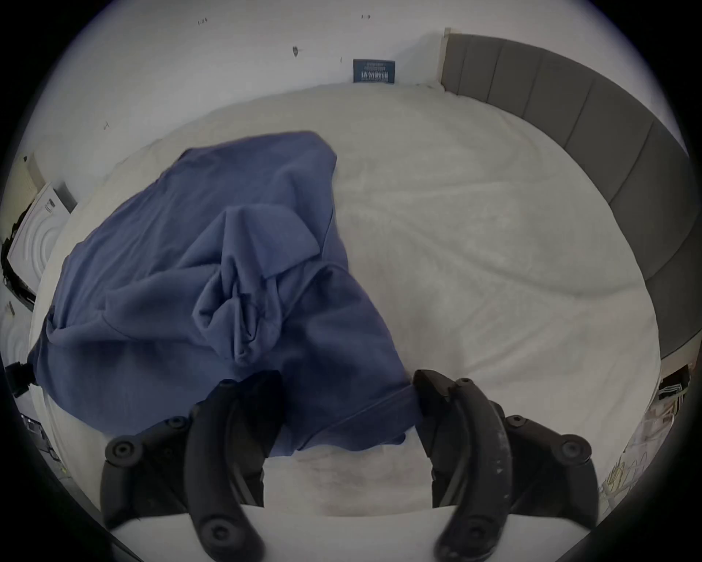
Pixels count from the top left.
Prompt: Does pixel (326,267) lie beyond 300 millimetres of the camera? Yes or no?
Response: No.

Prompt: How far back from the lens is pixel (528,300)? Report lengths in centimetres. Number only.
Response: 11.5

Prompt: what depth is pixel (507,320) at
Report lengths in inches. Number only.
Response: 4.4

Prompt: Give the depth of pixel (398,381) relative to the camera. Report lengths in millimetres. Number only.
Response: 99

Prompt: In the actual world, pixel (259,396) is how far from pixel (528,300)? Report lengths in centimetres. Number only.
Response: 17.9

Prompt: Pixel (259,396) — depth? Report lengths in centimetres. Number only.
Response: 7.9

